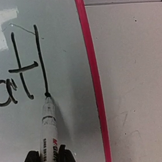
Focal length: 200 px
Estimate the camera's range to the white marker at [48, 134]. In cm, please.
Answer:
10.6 centimetres
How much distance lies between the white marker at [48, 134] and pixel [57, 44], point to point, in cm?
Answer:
6.3 centimetres
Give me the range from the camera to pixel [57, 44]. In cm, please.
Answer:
13.6 centimetres
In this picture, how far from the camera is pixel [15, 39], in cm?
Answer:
12.9 centimetres
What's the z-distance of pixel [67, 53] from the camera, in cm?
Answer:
13.9 centimetres
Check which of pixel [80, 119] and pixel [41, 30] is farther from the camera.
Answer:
Pixel [80, 119]
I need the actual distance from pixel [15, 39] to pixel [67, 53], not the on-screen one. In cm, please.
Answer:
3.8 centimetres
